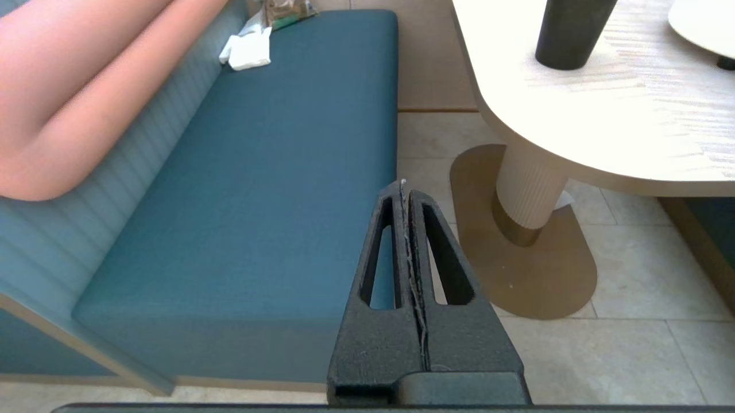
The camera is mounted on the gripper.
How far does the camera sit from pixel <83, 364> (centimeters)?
75.8 cm
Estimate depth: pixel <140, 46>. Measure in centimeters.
69.1 cm
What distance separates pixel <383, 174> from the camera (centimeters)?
74.7 cm
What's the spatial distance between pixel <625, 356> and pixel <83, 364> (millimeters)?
1196 mm
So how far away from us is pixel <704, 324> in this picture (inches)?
35.7 in
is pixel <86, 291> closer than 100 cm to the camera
yep
